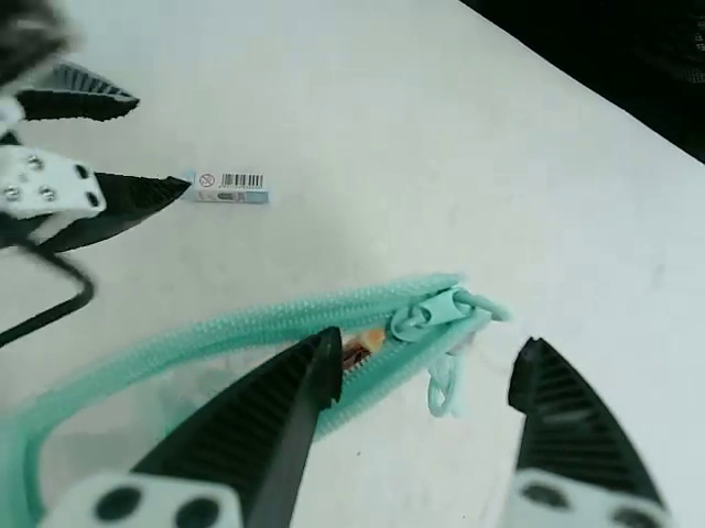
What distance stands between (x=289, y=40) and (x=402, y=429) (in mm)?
317

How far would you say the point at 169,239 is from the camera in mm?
344

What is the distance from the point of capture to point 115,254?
33.5 cm

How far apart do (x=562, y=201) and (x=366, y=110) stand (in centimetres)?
17.2

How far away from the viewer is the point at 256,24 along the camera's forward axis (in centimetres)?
41.1

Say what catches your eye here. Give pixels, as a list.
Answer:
- teal pouch [274, 326]

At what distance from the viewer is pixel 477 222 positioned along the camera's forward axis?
37.9 cm

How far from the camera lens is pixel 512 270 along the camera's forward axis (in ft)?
1.215

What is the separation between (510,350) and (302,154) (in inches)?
8.28

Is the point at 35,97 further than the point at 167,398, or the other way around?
the point at 167,398

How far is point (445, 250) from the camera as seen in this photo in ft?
1.209

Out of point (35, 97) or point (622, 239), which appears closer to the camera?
point (35, 97)

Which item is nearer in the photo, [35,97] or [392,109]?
[35,97]

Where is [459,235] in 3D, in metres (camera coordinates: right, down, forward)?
(0.072, -0.022, 0.374)

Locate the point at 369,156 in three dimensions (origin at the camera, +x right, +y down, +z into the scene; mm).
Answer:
(4, -84, 386)

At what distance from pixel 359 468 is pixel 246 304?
130mm

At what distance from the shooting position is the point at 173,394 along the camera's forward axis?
0.310 meters

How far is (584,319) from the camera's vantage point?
0.365 metres
